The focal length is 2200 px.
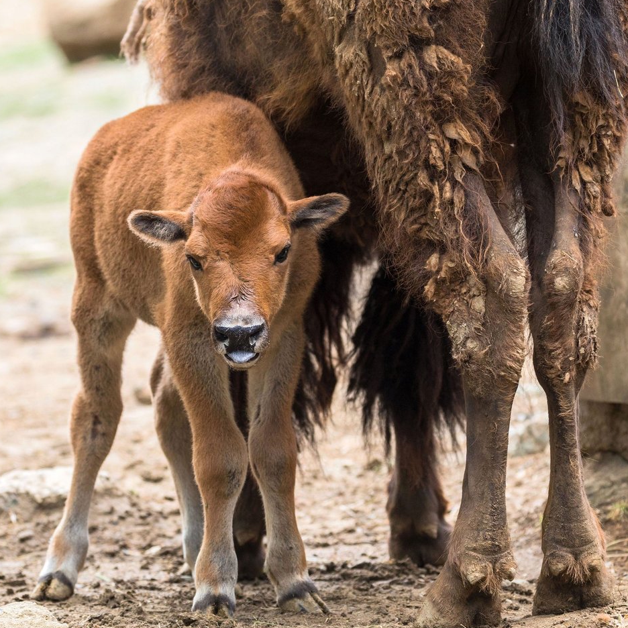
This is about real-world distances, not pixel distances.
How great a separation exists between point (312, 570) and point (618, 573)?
6.24ft

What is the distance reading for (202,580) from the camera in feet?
30.9

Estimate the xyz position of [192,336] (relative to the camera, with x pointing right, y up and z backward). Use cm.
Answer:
(-53, -10, -957)

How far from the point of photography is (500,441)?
8510mm

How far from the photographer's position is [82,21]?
1923 inches

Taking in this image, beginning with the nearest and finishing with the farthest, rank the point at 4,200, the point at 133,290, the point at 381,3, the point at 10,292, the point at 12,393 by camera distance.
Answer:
1. the point at 381,3
2. the point at 133,290
3. the point at 12,393
4. the point at 10,292
5. the point at 4,200

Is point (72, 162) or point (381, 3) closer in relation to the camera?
point (381, 3)

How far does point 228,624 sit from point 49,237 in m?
22.0

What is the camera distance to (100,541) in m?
12.8

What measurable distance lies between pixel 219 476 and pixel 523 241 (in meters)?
1.66

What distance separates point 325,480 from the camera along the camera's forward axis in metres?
14.8

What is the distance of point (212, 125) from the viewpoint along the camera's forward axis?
10.2 meters

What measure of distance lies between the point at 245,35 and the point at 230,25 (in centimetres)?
16

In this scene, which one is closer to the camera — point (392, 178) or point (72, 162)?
point (392, 178)

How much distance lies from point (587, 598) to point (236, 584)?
2272 mm

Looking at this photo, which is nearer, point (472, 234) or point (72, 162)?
point (472, 234)

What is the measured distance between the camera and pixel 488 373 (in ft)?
27.8

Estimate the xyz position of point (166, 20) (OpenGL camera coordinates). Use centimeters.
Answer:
(-75, 149, -1114)

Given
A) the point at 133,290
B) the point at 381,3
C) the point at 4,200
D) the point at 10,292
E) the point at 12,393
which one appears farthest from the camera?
the point at 4,200

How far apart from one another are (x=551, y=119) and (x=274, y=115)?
2085mm

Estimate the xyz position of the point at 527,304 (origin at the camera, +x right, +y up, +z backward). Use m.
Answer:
(0.84, 0.04, -8.60)

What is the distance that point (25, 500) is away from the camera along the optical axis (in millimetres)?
13116

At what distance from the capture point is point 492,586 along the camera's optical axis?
330 inches
